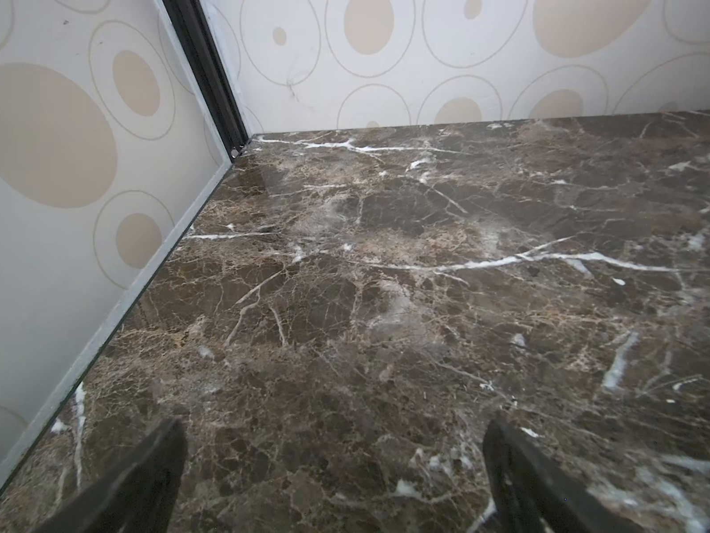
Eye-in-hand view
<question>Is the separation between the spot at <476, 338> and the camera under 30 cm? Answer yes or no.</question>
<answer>Yes.</answer>
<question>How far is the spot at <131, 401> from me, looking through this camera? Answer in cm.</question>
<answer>Around 18.8 cm.</answer>
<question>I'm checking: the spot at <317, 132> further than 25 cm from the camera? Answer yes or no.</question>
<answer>Yes.</answer>
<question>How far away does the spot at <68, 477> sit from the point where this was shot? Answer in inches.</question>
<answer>Around 6.4 in.</answer>
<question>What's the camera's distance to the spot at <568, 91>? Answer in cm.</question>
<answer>Around 36.8 cm.</answer>
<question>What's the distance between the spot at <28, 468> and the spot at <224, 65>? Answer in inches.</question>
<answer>Around 17.3 in.</answer>
